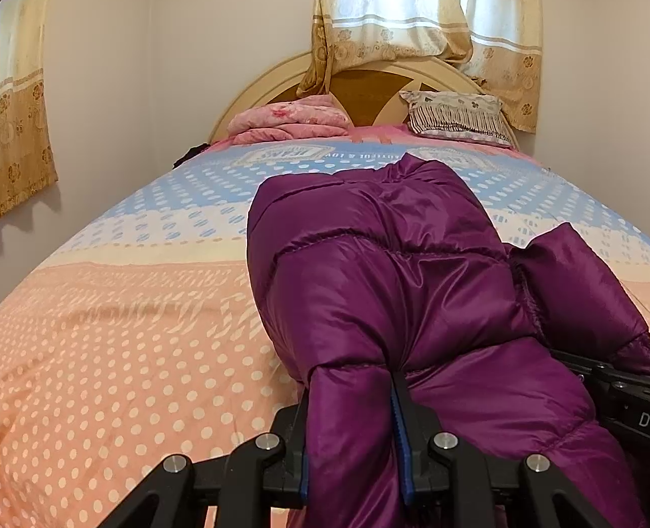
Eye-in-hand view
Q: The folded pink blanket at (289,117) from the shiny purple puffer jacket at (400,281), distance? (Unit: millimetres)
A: 1368 mm
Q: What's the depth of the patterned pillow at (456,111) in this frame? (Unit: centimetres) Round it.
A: 140 cm
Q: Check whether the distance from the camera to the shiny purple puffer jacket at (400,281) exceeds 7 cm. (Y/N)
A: Y
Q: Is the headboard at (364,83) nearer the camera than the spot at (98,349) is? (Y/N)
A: N
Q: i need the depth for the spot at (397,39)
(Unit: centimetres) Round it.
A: 137 cm
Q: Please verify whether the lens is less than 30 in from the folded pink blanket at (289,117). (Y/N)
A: N
